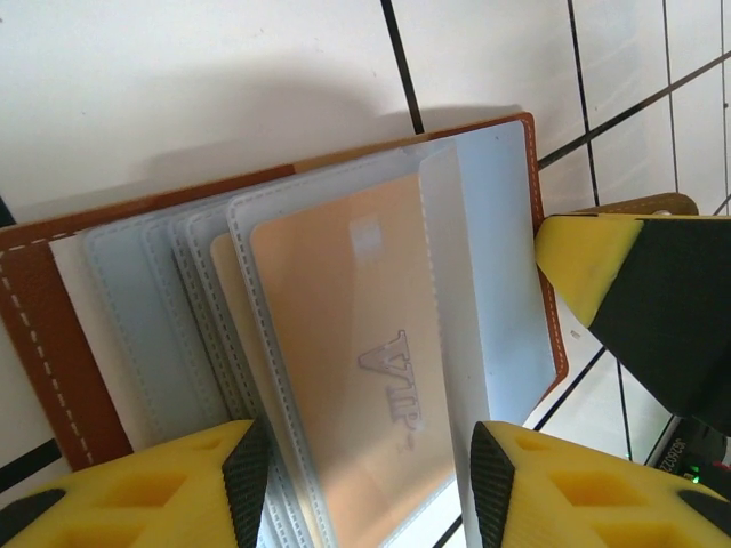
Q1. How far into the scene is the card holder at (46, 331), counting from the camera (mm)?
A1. approx. 74 mm

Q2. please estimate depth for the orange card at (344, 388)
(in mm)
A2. approx. 93 mm

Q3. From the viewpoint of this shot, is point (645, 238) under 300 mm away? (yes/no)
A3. yes

